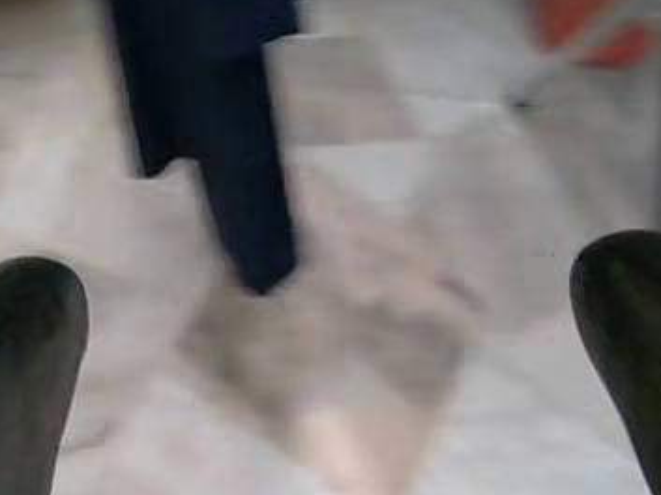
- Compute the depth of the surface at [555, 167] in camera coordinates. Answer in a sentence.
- From where the picture was taken, the surface at [555, 167] is about 98.6 centimeters away.
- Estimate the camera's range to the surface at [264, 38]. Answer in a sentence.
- Looking through the camera, the surface at [264, 38] is about 46.9 centimeters away.
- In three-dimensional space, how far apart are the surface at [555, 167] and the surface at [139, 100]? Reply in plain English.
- Straight-line distance, the surface at [555, 167] to the surface at [139, 100]: 52.7 centimeters.
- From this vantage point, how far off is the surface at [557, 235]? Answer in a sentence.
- The z-distance from the camera to the surface at [557, 235] is 92.1 centimeters.
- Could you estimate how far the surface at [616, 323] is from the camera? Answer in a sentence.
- Seen from the camera, the surface at [616, 323] lies at a depth of 9.6 centimeters.
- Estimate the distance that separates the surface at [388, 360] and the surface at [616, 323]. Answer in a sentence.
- In the real scene, the surface at [388, 360] and the surface at [616, 323] are separated by 73.8 centimeters, point to point.
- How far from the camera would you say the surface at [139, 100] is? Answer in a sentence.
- Relative to the camera, the surface at [139, 100] sits at a depth of 72.7 centimeters.
